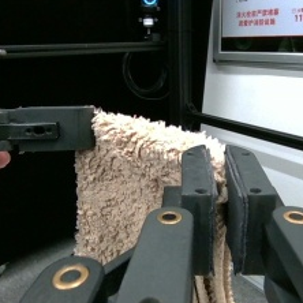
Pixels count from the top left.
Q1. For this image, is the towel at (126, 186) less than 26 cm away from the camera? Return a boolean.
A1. true

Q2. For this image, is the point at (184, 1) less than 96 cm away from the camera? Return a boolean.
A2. false

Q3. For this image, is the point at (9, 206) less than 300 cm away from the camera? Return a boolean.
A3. true

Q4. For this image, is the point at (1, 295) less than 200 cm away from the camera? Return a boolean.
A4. true

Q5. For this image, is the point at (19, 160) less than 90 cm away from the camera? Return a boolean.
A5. false

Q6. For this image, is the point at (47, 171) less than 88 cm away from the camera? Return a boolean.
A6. false

